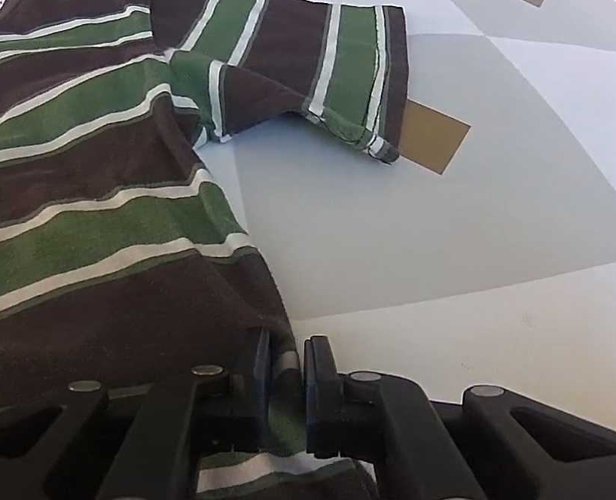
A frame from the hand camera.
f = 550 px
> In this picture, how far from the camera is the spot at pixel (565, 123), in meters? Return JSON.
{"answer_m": 0.282}
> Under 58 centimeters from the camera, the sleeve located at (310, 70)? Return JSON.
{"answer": true}
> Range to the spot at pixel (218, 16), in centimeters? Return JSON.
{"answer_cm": 32.0}
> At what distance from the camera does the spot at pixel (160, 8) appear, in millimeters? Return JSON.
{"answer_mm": 317}
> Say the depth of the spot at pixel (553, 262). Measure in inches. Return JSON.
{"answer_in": 8.4}
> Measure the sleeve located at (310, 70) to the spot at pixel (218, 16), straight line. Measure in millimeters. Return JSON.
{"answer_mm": 79}
